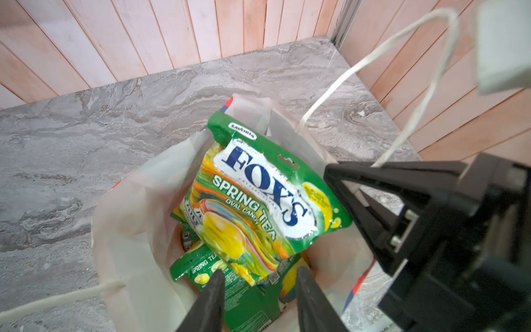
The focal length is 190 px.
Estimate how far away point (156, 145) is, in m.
0.437
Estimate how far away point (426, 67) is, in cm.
47.5
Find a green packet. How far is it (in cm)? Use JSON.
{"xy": [259, 205], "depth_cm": 14.8}
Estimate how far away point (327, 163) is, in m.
0.158
